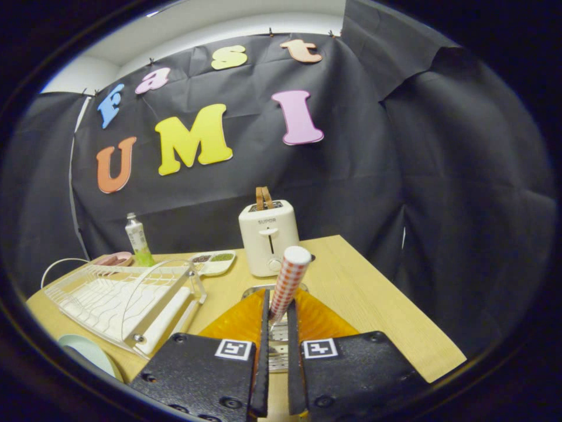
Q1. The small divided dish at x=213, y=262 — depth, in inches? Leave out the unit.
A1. 19.8

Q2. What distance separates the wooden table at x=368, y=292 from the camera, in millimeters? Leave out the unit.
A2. 282

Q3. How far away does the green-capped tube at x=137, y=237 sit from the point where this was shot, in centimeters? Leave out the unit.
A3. 46.0

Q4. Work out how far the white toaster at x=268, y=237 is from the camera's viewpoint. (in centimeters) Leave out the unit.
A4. 37.6

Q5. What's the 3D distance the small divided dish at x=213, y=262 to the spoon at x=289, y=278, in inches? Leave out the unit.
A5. 18.8

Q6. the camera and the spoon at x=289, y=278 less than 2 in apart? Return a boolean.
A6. false

